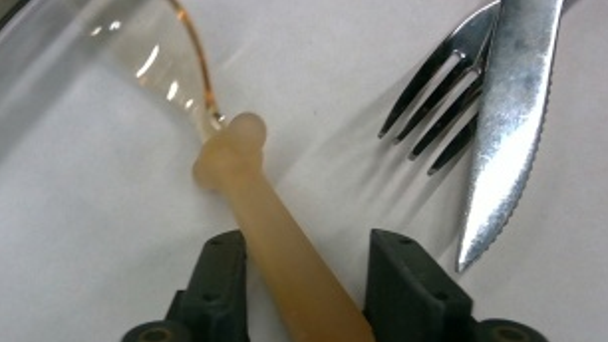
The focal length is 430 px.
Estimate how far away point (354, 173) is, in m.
0.114
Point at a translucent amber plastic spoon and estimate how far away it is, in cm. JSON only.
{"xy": [146, 24], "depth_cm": 11.6}
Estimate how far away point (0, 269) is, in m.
0.110
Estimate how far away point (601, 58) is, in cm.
11.8
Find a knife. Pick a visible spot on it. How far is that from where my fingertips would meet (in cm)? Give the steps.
Where the fingertips would meet: at (310, 265), depth ≈ 11.4 cm
Knife: at (515, 88), depth ≈ 11.1 cm
Ahead = object depth − fingertip depth = 11.1 − 11.4 = -0.3 cm
Right of the fingertips ≈ 5.3 cm
Down from the fingertips ≈ -4.6 cm
Straight-line distance = √(ahead² + right² + down²) = √((-0.3)² + 5.3² + (-4.6)²) = 7.0 cm
